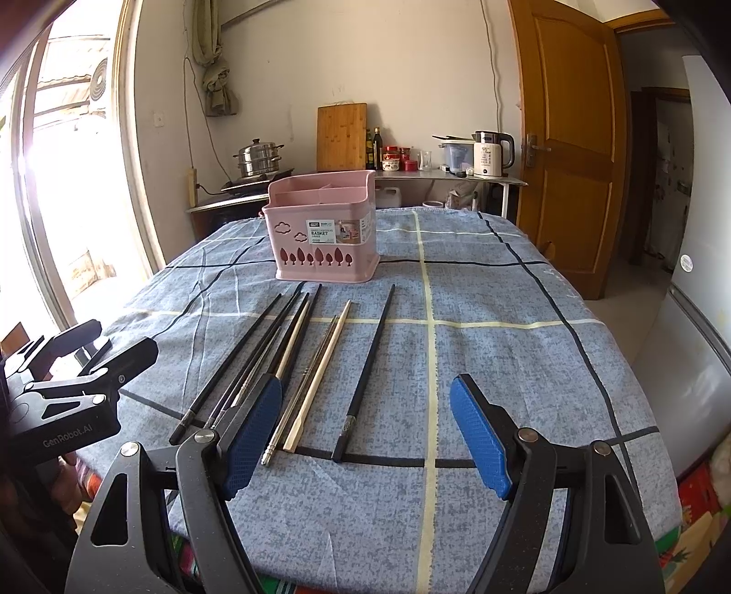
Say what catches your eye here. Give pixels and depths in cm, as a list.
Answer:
- brown door (570, 136): 98.4 cm
- blue checked cloth (502, 365): 22.8 cm

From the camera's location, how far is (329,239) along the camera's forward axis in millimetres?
359

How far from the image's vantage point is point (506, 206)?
1198 millimetres

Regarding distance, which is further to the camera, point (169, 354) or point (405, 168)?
point (405, 168)

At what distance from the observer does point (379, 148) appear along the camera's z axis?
148.9 centimetres

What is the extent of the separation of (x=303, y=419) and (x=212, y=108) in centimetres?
202.7

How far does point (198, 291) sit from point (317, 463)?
0.346m

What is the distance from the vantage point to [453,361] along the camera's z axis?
240 millimetres

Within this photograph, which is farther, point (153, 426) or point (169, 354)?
point (169, 354)

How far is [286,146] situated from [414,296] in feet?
5.611

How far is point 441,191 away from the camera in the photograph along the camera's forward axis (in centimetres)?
158.0

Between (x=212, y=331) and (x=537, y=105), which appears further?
(x=537, y=105)

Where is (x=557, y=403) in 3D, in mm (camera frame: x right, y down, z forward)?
(159, 79, 181)

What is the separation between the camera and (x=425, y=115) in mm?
1378

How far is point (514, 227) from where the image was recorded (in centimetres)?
56.3

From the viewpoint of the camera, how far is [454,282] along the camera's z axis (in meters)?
0.360

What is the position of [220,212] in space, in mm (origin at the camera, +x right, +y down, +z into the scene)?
(-871, -577, 1490)

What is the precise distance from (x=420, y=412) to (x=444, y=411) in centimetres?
1.9
